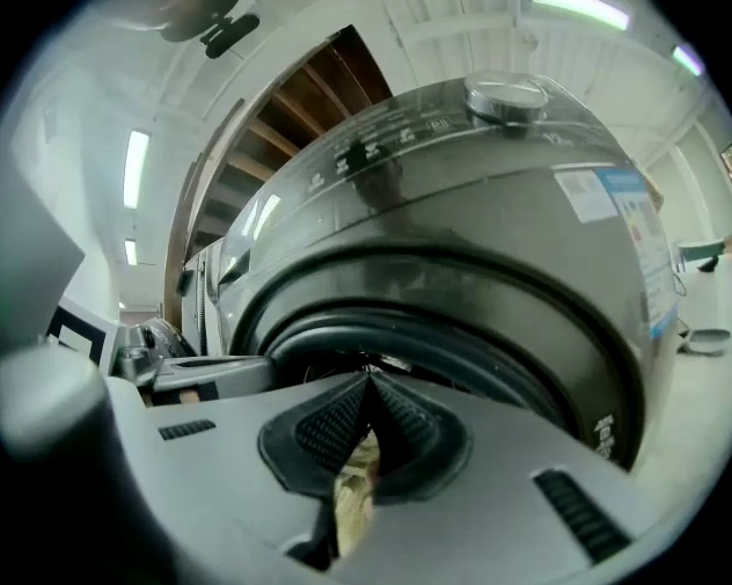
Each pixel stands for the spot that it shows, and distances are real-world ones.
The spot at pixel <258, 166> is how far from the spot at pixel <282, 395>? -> 159.4 cm
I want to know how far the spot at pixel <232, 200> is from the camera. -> 103.9 cm
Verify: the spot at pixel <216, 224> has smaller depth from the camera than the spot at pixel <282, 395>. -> no
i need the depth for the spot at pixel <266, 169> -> 109.7 cm
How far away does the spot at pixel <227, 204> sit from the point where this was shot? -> 102.6 cm
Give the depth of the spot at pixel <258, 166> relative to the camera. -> 103.2 cm
